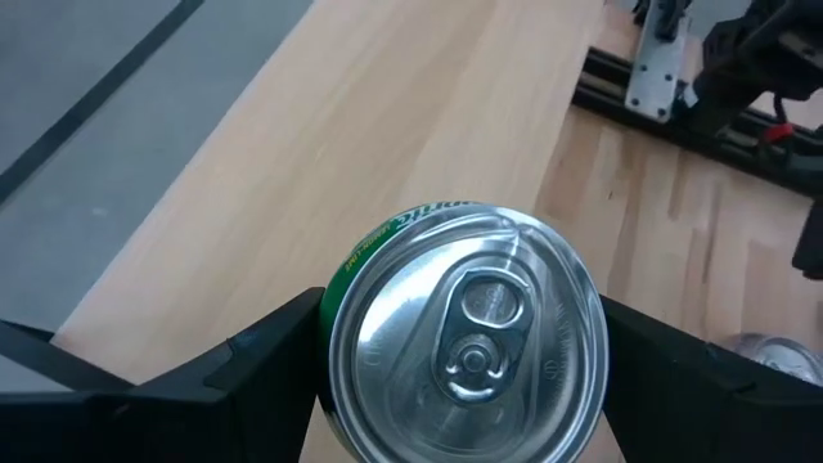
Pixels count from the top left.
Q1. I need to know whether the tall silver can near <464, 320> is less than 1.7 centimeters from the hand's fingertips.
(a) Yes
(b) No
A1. b

